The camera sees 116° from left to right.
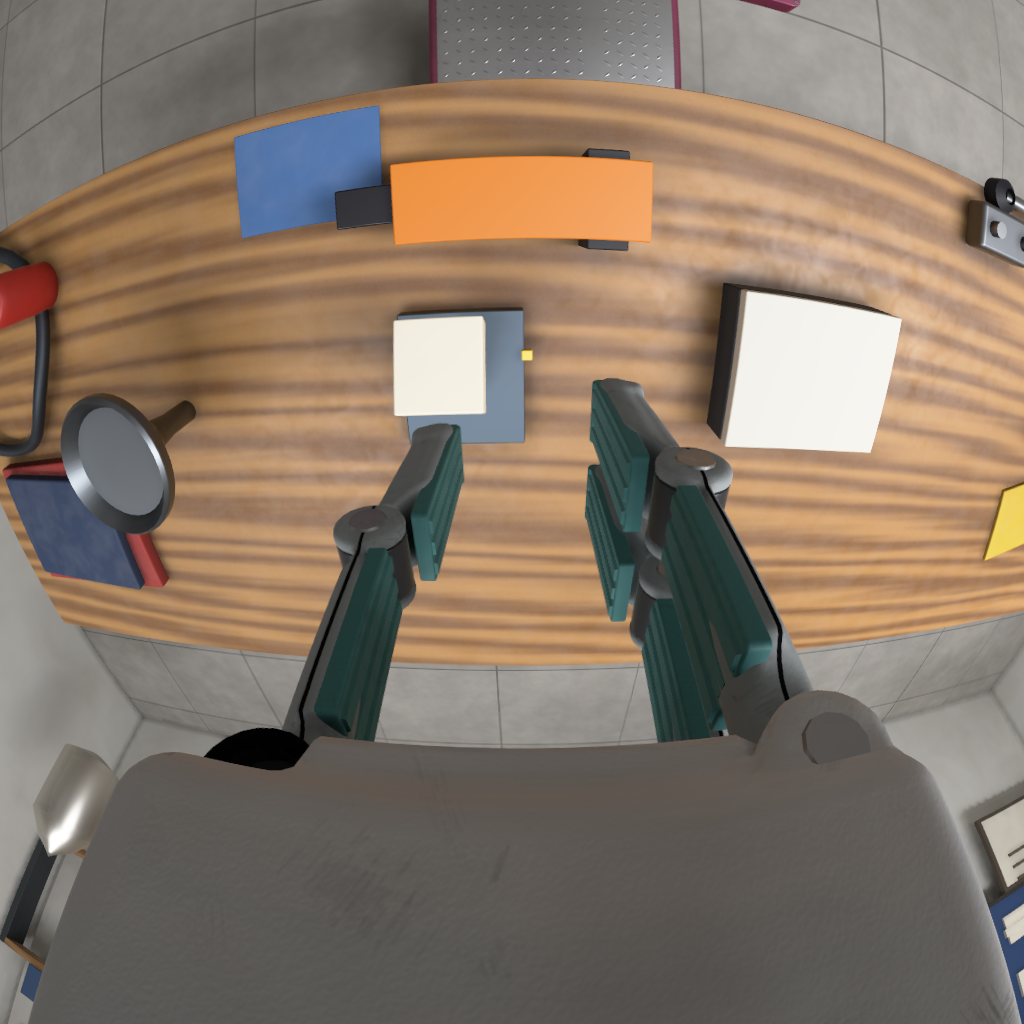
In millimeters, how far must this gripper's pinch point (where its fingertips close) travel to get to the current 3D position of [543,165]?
390

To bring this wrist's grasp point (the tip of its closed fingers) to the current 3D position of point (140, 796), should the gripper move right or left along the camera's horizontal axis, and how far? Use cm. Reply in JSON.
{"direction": "left", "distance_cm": 3.6}

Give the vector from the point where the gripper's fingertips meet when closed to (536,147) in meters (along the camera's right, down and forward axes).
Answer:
(0.022, -0.375, 0.304)

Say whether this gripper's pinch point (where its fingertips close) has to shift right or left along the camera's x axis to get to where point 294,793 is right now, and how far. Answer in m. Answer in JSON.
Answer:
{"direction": "left", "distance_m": 0.022}

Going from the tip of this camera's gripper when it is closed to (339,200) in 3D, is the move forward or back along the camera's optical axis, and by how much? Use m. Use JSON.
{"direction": "forward", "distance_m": 0.271}

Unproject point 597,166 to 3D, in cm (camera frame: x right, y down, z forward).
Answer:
(7.7, -31.0, 37.5)

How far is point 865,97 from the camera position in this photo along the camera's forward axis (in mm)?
845

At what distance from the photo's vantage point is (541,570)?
0.730 m

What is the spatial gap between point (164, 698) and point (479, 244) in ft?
10.164

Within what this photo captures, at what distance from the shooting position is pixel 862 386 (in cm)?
49.0

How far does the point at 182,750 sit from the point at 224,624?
8.081 feet

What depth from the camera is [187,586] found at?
774mm

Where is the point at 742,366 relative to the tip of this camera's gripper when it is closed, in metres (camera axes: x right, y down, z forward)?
(0.244, -0.149, 0.360)

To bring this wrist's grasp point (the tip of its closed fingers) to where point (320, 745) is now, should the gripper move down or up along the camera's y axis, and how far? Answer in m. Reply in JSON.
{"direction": "down", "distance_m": 0.031}

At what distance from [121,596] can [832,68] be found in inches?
87.01

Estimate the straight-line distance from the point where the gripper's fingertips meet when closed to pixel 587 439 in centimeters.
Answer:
50.3

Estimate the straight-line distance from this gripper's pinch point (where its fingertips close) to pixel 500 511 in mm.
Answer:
547

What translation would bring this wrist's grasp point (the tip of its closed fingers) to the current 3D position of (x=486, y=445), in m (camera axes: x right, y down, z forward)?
(-0.035, -0.075, 0.495)

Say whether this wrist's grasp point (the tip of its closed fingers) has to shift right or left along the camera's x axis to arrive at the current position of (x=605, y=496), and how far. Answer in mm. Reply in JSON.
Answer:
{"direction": "right", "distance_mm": 21}

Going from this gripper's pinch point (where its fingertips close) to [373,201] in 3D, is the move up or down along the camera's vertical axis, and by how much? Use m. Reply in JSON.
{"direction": "up", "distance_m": 0.286}
